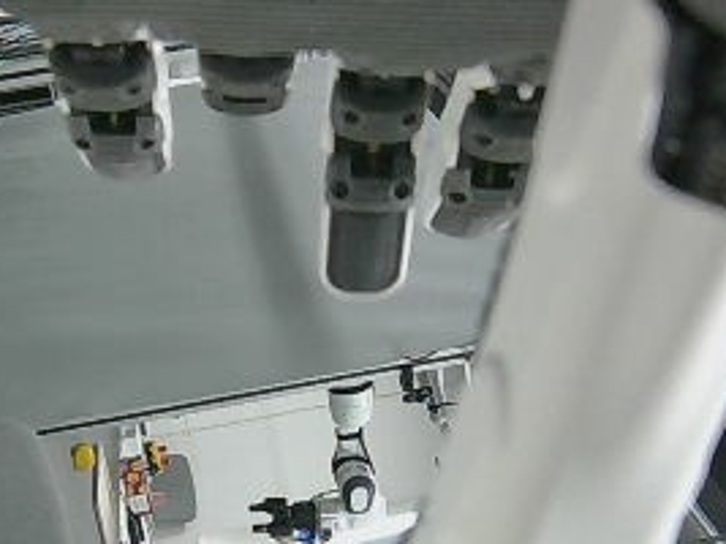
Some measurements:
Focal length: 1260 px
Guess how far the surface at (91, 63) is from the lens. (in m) About 0.206 meters
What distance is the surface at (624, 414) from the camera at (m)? About 0.170 meters
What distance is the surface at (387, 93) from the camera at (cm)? About 23.1 centimeters
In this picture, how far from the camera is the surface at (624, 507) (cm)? About 18.4 centimeters
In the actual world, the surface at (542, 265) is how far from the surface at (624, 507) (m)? About 0.044 meters
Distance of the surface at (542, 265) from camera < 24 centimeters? Yep
